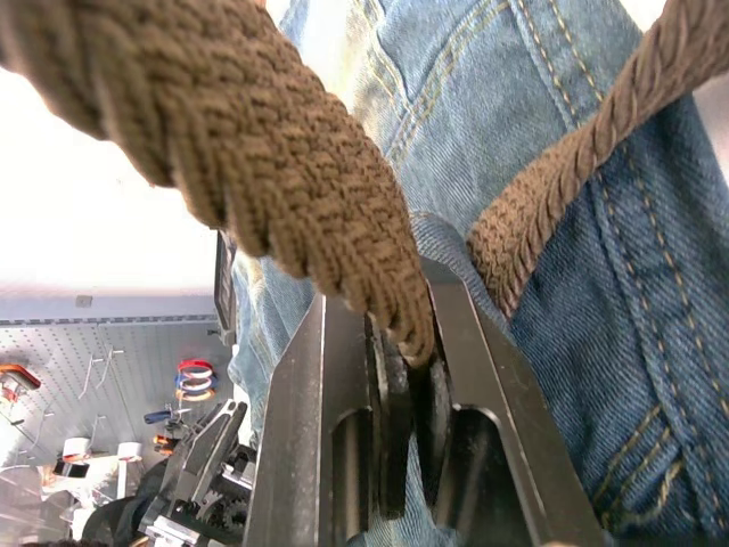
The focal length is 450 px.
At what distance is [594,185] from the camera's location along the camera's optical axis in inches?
3.27

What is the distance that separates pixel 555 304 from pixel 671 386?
2.7 centimetres

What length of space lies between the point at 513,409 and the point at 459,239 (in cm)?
5.7

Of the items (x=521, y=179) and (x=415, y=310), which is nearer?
(x=415, y=310)

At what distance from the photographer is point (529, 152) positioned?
0.105m

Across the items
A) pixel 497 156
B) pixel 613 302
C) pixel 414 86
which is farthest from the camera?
pixel 414 86

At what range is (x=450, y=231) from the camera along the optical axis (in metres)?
0.107

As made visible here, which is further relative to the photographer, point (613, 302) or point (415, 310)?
point (613, 302)

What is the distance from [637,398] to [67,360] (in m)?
1.192

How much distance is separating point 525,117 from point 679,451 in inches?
2.99

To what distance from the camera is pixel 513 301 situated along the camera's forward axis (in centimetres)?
9.6

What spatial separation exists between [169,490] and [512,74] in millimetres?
248

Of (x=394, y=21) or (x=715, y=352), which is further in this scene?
(x=394, y=21)

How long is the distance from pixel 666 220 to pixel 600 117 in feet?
0.071

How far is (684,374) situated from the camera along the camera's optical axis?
74mm

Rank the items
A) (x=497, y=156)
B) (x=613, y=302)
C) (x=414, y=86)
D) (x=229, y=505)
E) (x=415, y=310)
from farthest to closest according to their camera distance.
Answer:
(x=229, y=505), (x=414, y=86), (x=497, y=156), (x=613, y=302), (x=415, y=310)

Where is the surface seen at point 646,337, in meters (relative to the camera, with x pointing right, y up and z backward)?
(0.052, -0.013, -0.078)

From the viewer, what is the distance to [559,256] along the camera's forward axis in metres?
0.092

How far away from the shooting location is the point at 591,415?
87mm

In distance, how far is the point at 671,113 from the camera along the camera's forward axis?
74 millimetres

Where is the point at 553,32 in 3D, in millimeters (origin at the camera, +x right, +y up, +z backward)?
(44, 52, -99)

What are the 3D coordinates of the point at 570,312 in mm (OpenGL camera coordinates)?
(44, -10, -93)

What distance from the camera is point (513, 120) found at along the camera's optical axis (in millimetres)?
110
